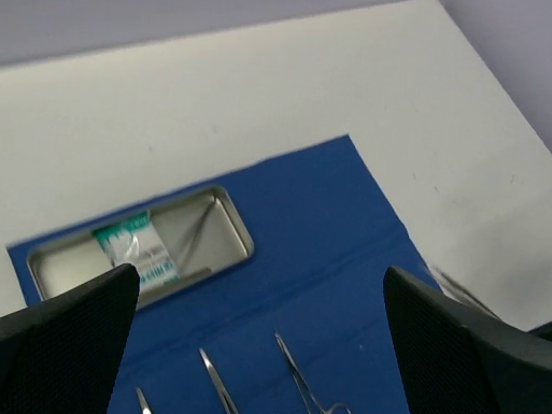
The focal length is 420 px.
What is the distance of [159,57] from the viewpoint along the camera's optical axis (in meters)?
0.537

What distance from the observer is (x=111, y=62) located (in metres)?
0.513

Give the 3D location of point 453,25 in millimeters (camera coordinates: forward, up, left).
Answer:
(765, 327, -320)

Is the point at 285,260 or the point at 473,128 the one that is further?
the point at 473,128

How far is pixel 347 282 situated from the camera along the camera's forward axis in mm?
484

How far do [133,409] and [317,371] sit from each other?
0.182m

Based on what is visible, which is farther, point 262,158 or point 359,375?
point 262,158

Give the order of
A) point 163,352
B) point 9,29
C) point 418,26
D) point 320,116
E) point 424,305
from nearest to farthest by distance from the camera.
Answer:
point 424,305 < point 163,352 < point 9,29 < point 320,116 < point 418,26

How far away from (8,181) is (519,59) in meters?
0.798

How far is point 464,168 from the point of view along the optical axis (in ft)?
2.042

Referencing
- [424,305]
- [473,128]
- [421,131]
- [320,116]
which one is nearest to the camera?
[424,305]

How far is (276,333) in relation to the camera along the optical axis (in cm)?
43.3

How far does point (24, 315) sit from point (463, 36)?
841 mm

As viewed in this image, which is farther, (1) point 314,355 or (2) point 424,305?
(1) point 314,355

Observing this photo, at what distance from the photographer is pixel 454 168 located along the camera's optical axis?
616 millimetres

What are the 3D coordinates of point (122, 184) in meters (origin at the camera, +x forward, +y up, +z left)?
(0.453, 0.024, 0.165)

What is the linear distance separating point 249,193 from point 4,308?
268 millimetres

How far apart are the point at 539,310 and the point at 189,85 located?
0.547 metres

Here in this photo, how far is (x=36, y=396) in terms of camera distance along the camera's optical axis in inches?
3.35

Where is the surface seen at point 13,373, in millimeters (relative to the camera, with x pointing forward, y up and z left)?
(78, -32, 50)

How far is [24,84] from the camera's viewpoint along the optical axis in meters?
0.467

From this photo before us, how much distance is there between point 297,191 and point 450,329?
427mm

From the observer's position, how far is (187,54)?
0.552m
